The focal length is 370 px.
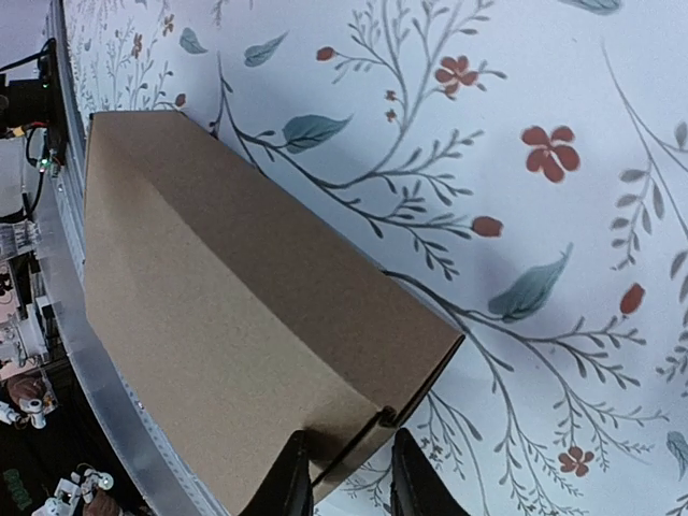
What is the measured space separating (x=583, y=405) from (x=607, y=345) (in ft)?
0.074

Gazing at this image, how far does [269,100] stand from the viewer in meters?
0.139

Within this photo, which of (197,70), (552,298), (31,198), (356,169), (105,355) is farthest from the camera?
(31,198)

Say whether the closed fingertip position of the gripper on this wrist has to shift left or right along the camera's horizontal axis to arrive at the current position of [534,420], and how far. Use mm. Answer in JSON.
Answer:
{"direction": "right", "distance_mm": 63}

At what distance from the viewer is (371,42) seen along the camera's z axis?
109 mm

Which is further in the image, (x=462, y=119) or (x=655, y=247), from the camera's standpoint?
(x=462, y=119)

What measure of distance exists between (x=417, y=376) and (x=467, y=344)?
0.033 metres

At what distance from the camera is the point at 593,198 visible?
83 mm

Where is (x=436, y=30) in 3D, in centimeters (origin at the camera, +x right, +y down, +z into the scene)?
(2.8, -6.9, 9.6)

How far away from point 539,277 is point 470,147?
0.043 metres

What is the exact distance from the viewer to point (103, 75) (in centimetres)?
23.6

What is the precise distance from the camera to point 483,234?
104 mm

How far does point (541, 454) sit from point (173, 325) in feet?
0.462

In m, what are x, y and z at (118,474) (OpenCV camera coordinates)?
(-0.591, 0.568, 0.711)

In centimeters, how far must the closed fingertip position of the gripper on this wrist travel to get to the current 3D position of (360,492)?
9.9

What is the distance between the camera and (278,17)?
0.127 m

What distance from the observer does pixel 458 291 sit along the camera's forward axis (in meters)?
0.113

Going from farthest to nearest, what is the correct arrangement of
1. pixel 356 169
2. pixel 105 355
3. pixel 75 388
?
pixel 75 388 → pixel 105 355 → pixel 356 169

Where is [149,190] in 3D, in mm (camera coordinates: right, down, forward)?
(-68, -23, 114)

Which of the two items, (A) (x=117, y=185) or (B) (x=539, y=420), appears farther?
(A) (x=117, y=185)

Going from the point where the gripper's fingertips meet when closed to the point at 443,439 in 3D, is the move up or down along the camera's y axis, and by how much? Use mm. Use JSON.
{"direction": "down", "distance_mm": 19}

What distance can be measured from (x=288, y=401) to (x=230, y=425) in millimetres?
38

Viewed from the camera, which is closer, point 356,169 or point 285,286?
point 285,286

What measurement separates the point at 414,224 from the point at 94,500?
1.048 metres

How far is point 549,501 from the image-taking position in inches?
4.15

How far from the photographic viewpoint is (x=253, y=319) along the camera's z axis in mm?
94

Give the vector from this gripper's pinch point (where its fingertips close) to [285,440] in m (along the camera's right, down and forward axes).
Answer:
(-0.019, 0.001, 0.005)
